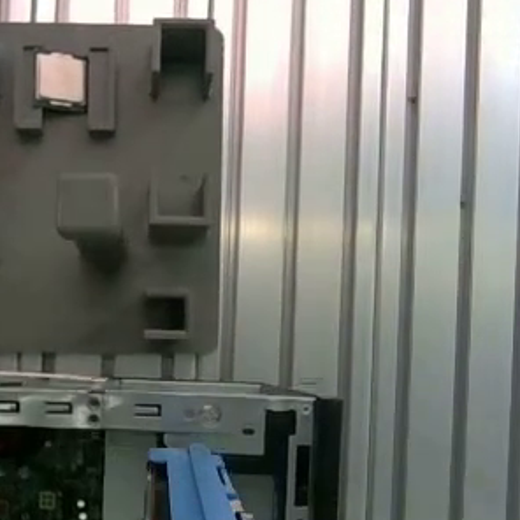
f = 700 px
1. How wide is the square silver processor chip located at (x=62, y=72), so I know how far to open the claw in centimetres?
3.2 cm
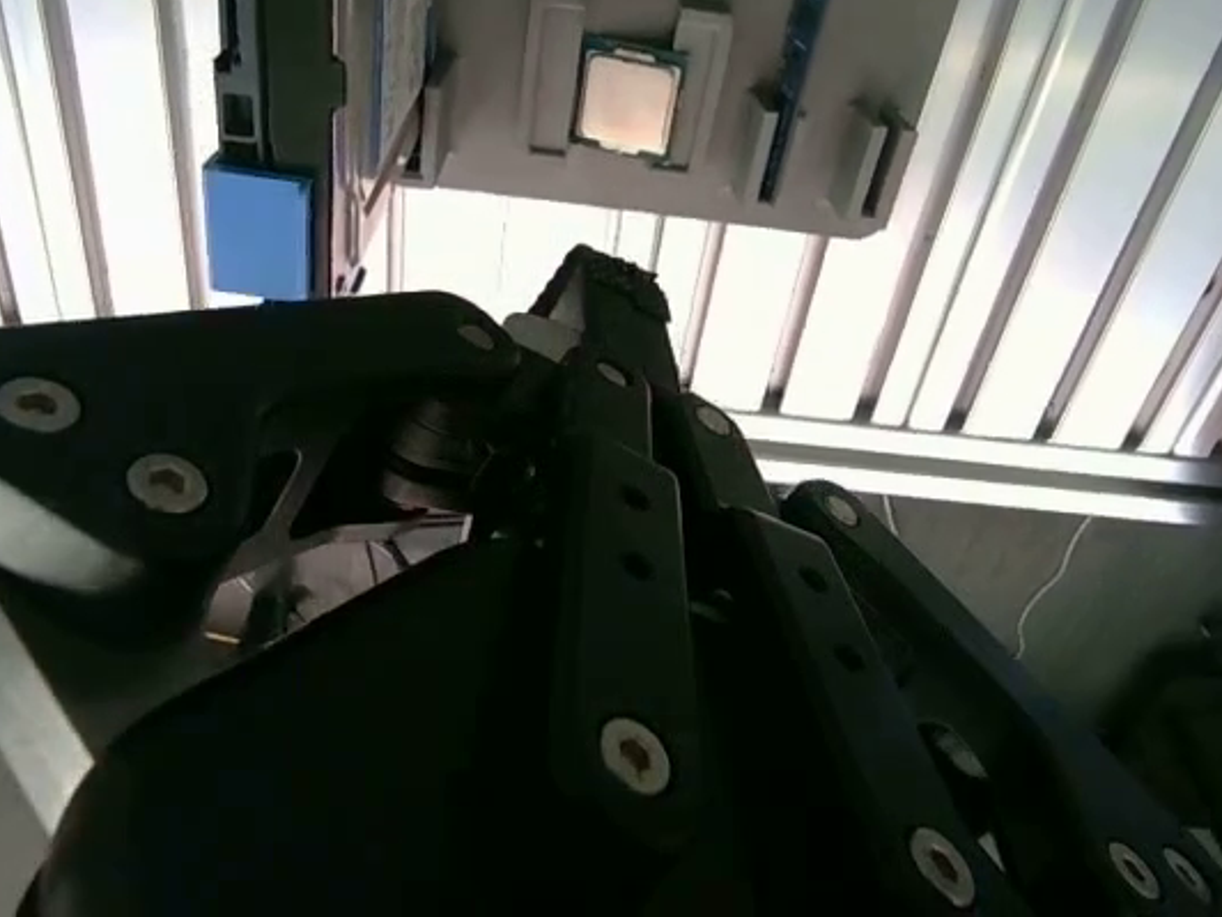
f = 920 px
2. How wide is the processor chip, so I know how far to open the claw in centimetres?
3.1 cm
